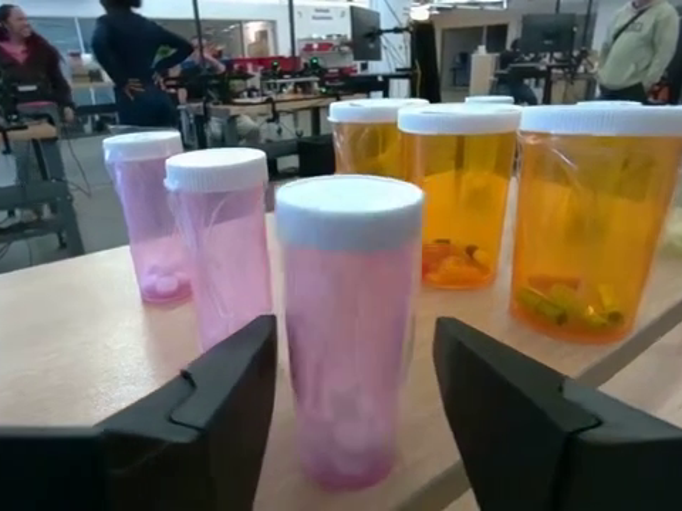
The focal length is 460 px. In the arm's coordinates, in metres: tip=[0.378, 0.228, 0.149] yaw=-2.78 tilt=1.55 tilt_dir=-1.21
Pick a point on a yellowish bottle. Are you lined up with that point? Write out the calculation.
Yellowish bottle: at (601, 151)
Spot straight below the gripper: (365, 340)
Offset right in the picture ≈ 0.067 m
Offset up in the picture ≈ 0.030 m
Picture right, in the arm's axes = (cos(yaw), sin(yaw)) = (cos(-2.78), sin(-2.78)) = (-0.935, -0.354)
Picture up, in the arm's axes = (-sin(yaw), cos(yaw)) = (0.354, -0.935)
Move = offset right × picture right + offset up × picture up = 0.067 × (-0.935, -0.354) + 0.030 × (0.354, -0.935) = (-0.052, -0.052) m
New position = tip + move = (0.378, 0.228) + (-0.052, -0.052) = (0.326, 0.176) m
Length of the move = √((-0.052)² + (-0.052)²) = 0.074 m
Lined up (within 0.02 m)? 0.074 ≥ 0.02, so no
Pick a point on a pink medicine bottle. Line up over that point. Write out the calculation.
Pink medicine bottle: at (138, 151)
Spot straight below the gripper: (365, 340)
Offset right in the picture ≈ -0.072 m
Offset up in the picture ≈ 0.067 m
Picture right, in the arm's axes = (cos(yaw), sin(yaw)) = (cos(-2.78), sin(-2.78)) = (-0.935, -0.354)
Picture up, in the arm's axes = (-sin(yaw), cos(yaw)) = (0.354, -0.935)
Move = offset right × picture right + offset up × picture up = -0.072 × (-0.935, -0.354) + 0.067 × (0.354, -0.935) = (0.091, -0.037) m
New position = tip + move = (0.378, 0.228) + (0.091, -0.037) = (0.469, 0.191) m
Length of the move = √(0.091² + (-0.037)²) = 0.098 m
Already lined up (within 0.02 m)? 0.098 ≥ 0.02, so no
